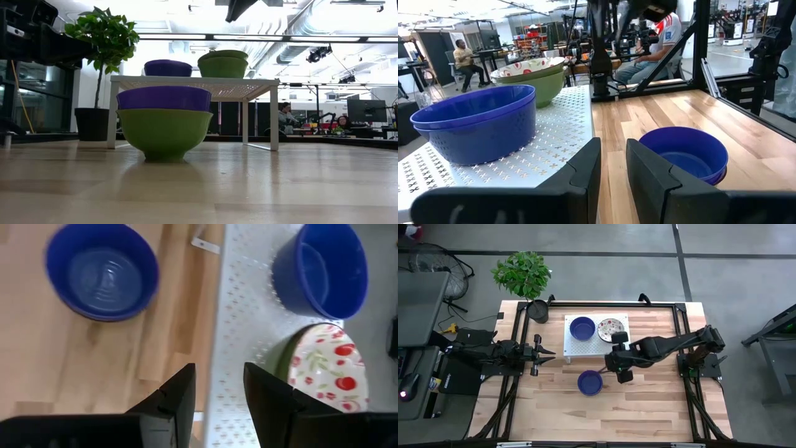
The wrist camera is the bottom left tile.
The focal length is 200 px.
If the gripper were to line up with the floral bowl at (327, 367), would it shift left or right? right
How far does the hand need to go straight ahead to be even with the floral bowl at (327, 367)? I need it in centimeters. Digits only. 9.9
